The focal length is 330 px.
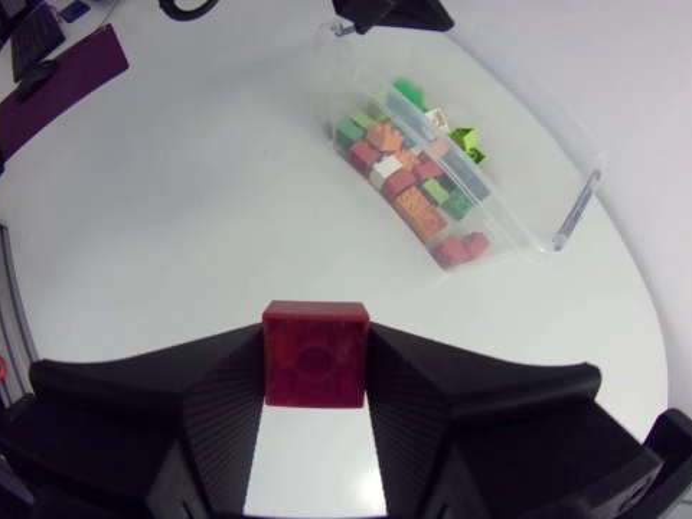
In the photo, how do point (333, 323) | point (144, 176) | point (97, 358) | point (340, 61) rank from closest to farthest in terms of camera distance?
point (333, 323) → point (340, 61) → point (97, 358) → point (144, 176)

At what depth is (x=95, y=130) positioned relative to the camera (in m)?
0.373

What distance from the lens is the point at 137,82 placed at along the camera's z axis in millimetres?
408

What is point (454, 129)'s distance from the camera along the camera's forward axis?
1.280 feet

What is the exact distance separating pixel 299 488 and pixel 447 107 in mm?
491

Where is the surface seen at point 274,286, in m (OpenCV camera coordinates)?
(-0.077, 0.029, 0.351)

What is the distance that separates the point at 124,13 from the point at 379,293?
0.820 m

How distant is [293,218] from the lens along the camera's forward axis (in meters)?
0.376

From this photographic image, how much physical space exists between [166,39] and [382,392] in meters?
0.669

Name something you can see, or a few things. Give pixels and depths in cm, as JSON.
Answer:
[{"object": "red brick", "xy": [315, 353], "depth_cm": 9.6}, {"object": "container", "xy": [575, 202], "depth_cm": 25.1}]

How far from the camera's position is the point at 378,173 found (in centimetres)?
36.9

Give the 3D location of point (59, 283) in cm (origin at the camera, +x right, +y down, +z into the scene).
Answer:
(-37.1, 3.8, 30.7)

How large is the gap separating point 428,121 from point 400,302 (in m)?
0.207

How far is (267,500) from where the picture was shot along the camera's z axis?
0.923 feet

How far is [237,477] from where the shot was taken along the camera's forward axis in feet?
0.216

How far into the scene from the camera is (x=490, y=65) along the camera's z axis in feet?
0.982

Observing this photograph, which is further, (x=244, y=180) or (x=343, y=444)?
(x=244, y=180)

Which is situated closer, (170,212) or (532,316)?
(170,212)
